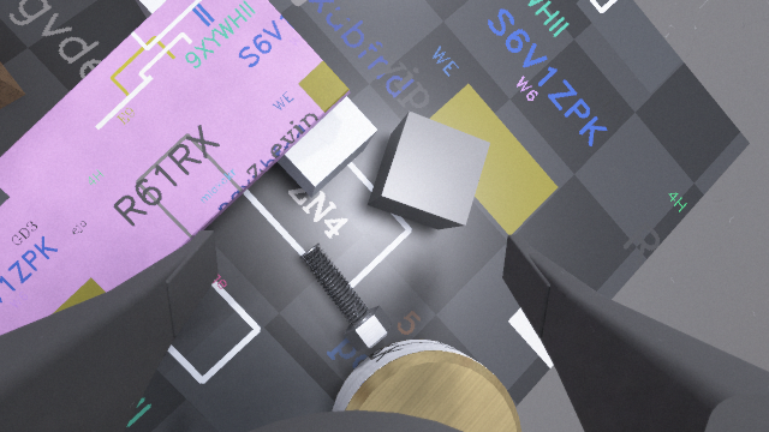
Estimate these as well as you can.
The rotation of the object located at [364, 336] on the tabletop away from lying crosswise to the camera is 53 degrees.
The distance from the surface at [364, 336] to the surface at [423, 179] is 76 mm.
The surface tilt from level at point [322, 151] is 0 degrees.
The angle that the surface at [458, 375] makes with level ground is 0 degrees.
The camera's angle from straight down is 12 degrees.
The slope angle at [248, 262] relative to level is 0 degrees.
